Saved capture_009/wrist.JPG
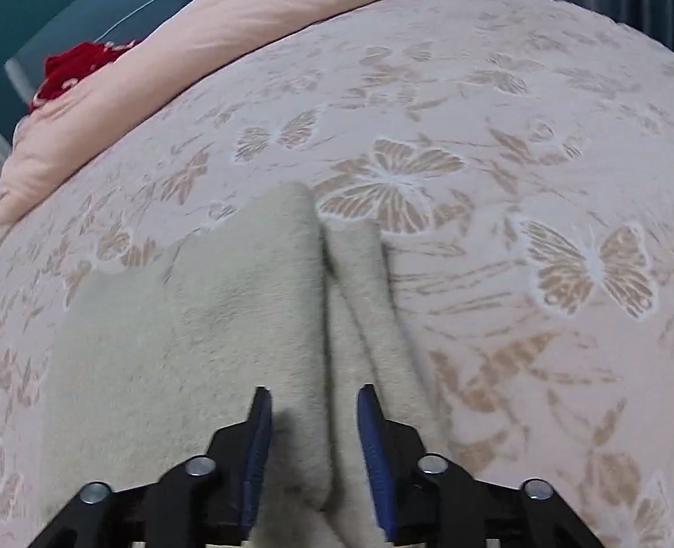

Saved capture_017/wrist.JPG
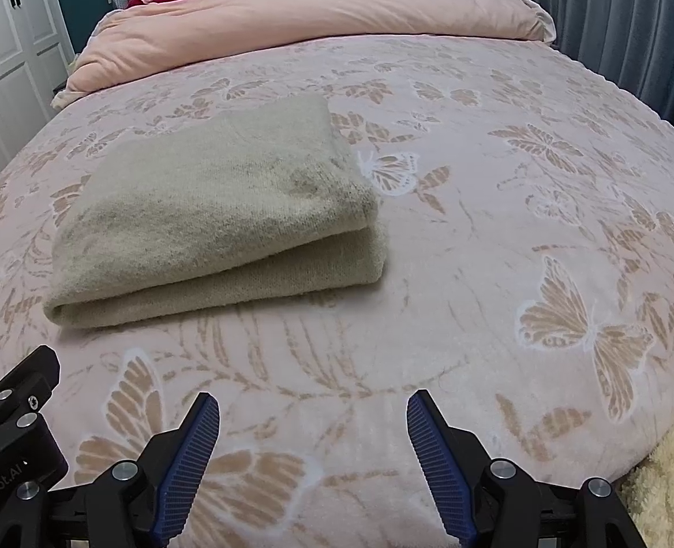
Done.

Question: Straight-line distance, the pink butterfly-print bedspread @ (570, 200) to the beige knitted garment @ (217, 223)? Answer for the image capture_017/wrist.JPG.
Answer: 34.9 cm

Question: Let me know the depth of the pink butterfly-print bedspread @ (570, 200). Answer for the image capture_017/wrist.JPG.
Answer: 32.4 cm

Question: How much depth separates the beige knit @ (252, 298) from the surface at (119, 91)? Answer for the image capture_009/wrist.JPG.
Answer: 53.5 cm

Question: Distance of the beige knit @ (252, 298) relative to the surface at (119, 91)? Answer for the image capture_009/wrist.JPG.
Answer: 88.4 cm

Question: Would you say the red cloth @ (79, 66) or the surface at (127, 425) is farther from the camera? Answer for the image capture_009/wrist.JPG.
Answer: the red cloth @ (79, 66)

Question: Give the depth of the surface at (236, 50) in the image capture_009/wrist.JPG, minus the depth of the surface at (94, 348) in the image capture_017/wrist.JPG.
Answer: 57.4 cm

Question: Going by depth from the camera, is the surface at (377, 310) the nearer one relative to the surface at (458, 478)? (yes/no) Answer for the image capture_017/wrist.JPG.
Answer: no

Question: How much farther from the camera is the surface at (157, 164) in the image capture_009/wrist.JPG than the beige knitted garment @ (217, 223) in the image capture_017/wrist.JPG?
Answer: 31.0 cm

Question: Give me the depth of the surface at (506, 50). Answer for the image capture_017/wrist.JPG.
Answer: 90.9 cm

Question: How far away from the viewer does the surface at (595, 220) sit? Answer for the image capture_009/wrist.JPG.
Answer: 21.5 cm

